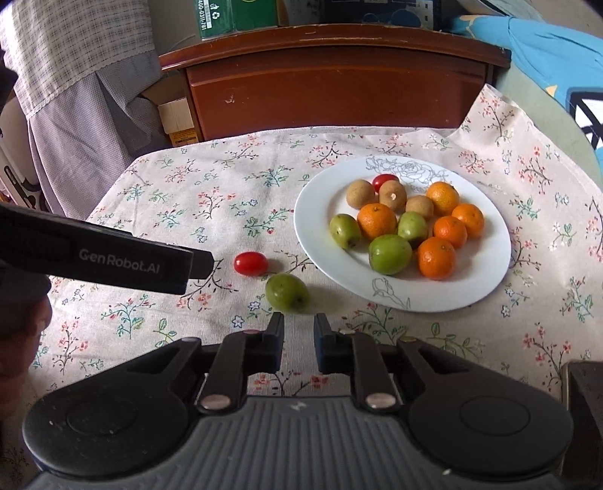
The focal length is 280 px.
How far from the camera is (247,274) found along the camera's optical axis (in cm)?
21.7

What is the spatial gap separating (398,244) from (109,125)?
1.875ft

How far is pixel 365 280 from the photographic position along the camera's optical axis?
0.636 ft

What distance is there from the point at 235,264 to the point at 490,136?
35.7cm

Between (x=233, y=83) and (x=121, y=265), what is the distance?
34.4cm

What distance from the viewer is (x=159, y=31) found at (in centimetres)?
53.9

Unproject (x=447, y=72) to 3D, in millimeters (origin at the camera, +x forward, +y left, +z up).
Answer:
(278, -201, 243)

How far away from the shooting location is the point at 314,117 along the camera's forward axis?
36.8cm

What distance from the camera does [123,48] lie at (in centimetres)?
38.5

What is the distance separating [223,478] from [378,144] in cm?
38.9

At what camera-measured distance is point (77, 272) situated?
0.07m

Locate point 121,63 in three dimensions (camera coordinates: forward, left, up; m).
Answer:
(0.402, 0.370, 0.400)

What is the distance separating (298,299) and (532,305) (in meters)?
0.19

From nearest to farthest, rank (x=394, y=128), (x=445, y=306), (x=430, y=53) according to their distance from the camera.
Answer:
(x=445, y=306) < (x=430, y=53) < (x=394, y=128)

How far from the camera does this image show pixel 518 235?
22.0cm

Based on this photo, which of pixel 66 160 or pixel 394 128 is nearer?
pixel 394 128

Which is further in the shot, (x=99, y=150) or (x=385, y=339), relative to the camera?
(x=99, y=150)

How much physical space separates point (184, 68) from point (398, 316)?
0.41m

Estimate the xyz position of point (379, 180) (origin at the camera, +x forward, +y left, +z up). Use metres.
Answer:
(0.261, -0.080, 0.072)

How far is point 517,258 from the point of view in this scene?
20.2cm

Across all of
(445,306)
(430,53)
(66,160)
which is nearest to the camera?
(445,306)

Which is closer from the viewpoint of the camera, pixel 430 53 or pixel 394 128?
pixel 430 53

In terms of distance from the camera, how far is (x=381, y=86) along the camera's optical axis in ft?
1.04
